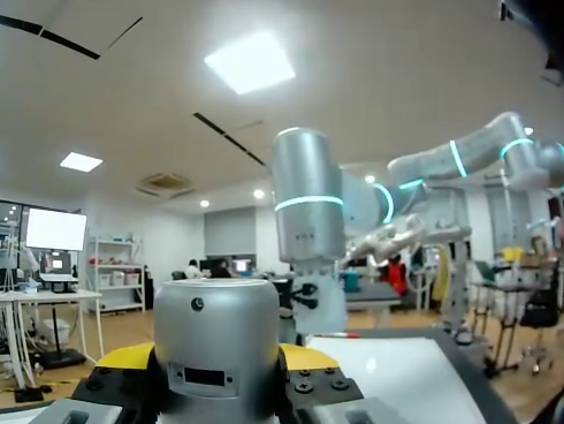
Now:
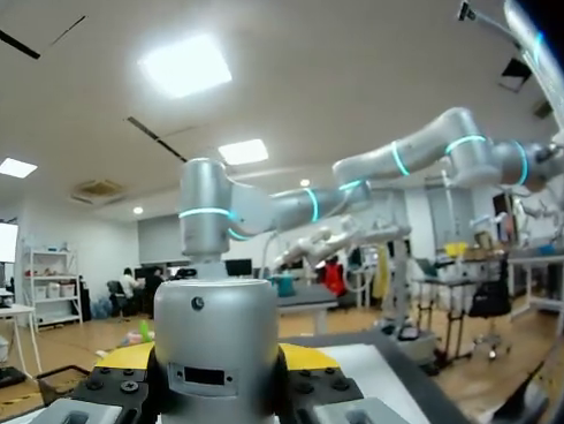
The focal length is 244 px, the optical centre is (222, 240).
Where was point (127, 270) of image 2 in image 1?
[192, 261]
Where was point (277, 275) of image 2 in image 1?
[343, 271]
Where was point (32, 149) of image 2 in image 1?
[98, 144]
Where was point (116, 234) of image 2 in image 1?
[183, 226]
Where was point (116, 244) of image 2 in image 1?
[182, 236]
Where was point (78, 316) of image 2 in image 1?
[141, 304]
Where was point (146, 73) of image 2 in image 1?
[210, 70]
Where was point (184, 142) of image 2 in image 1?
[251, 137]
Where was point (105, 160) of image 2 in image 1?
[172, 155]
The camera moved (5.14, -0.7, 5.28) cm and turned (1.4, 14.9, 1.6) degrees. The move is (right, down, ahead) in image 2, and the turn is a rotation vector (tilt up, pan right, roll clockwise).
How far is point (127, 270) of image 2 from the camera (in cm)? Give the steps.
Match in image 1: (192, 261)
Lens distortion: too large to triangulate
Estimated depth ≈ 577.7 cm
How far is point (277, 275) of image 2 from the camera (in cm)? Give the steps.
Match in image 1: (343, 271)
Lens distortion: too large to triangulate
Estimated depth ≈ 192.1 cm
